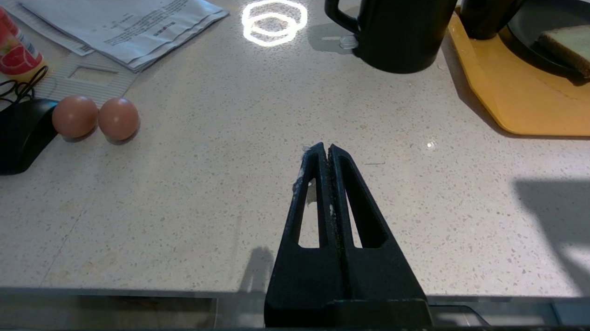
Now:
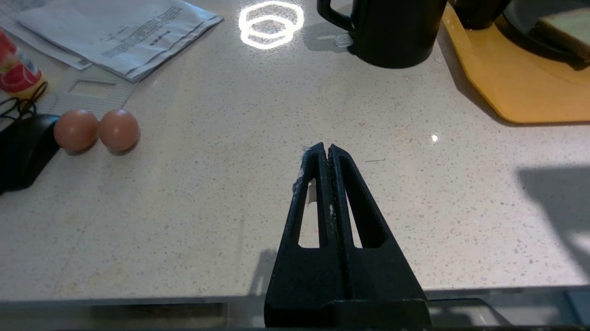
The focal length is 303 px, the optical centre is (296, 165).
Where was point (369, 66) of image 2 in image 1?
[373, 69]
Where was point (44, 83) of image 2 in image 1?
[44, 68]
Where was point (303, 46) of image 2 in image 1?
[308, 46]
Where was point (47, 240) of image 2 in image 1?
[40, 226]
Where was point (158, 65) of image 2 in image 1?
[161, 56]
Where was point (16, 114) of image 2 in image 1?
[13, 97]
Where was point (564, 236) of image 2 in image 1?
[557, 248]
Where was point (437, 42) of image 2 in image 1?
[441, 49]
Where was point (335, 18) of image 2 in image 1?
[342, 19]
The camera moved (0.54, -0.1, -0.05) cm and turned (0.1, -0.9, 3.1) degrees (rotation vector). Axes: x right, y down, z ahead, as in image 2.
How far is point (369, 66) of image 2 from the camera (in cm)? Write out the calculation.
Same point in image 1: (373, 69)
Lens distortion: small
With the camera's turn undone = (373, 69) rotated by (-0.1, 0.9, -3.1) degrees = (373, 65)
Disparity in x = 373 - 369 = 4 px, too small to triangulate
Depth by eye ≈ 46.7 cm
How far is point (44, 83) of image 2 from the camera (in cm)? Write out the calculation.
Same point in image 1: (44, 68)
Lens distortion: small
With the camera's turn undone = (44, 68) rotated by (-0.1, 0.9, -3.1) degrees = (47, 83)
Disparity in x = 47 - 44 = 3 px, too small to triangulate
Depth by eye ≈ 42.7 cm
